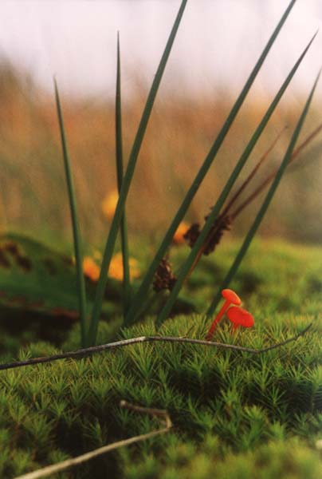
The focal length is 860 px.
the mushroom stem located at (217, 319) aperture needed: 2 mm
depth of the red mushroom located at (225, 306): 353 mm
measured depth of the mushroom stem located at (217, 319): 346 mm
